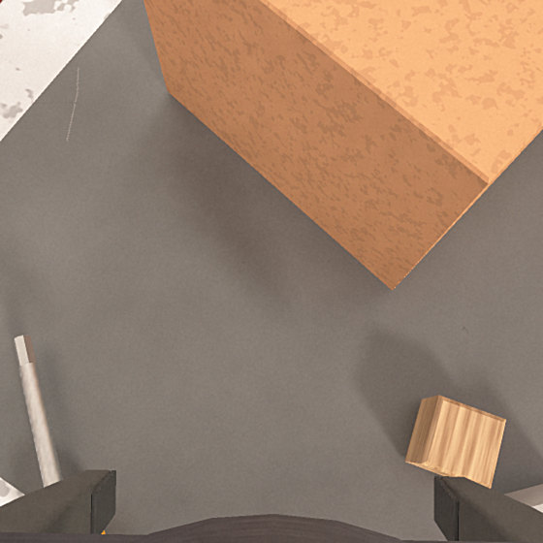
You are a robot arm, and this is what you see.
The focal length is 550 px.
In the wrist camera image, what side-to-side and up-down translation aligns the tool tip with the spot at column 259, row 241? Roughly is fine. -> left 1 cm / up 7 cm
side-to-side offset of the cube located at column 456, row 440 from fingertips
Roughly is fine. -> right 6 cm
left/right + up/down from the tool axis to the spot at column 80, row 184
Roughly is fine. -> left 8 cm / up 9 cm
In the gripper frame, what is the left/right and up/down move toward the spot at column 194, row 79? Roughly is fine. -> left 3 cm / up 13 cm
If the gripper moves 6 cm in the direction it points, is it still short of the cube located at column 456, row 440, or not? (Y/N) -> N
